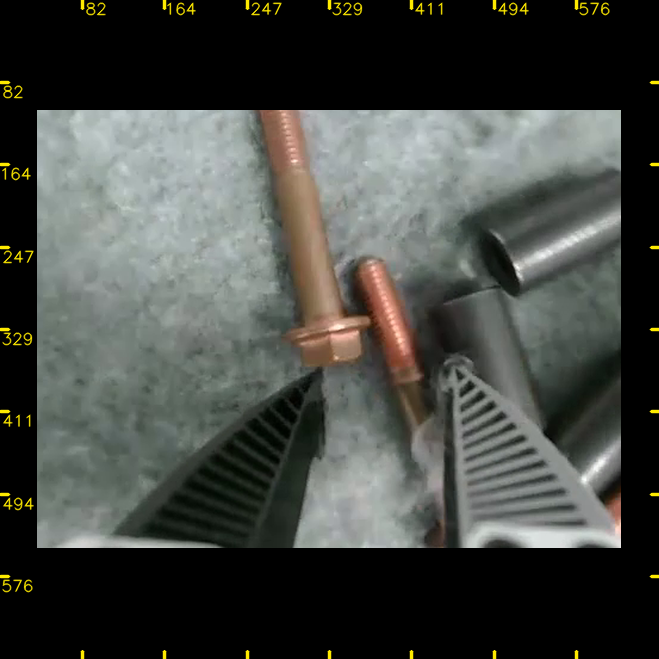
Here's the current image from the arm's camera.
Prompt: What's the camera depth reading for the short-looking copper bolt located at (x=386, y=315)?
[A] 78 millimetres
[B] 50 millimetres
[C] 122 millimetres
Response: [C] 122 millimetres

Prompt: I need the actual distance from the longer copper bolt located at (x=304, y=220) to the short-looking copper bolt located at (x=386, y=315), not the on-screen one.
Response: 29 millimetres

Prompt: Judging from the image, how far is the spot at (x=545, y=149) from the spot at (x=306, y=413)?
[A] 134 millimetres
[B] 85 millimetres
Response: [B] 85 millimetres

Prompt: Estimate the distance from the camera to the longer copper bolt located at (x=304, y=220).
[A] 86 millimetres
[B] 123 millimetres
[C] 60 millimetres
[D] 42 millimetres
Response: [B] 123 millimetres

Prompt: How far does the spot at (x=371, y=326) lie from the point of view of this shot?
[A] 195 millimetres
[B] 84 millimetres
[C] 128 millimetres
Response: [C] 128 millimetres

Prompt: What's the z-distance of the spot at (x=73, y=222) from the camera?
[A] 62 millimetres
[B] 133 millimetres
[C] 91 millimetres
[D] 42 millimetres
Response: [B] 133 millimetres

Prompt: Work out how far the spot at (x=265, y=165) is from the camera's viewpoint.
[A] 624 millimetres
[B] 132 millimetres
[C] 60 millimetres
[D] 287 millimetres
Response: [B] 132 millimetres

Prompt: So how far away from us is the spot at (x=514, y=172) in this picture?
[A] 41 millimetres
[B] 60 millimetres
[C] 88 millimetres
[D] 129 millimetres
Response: [D] 129 millimetres

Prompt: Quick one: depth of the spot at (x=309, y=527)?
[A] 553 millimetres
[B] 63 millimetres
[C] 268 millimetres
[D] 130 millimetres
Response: [D] 130 millimetres

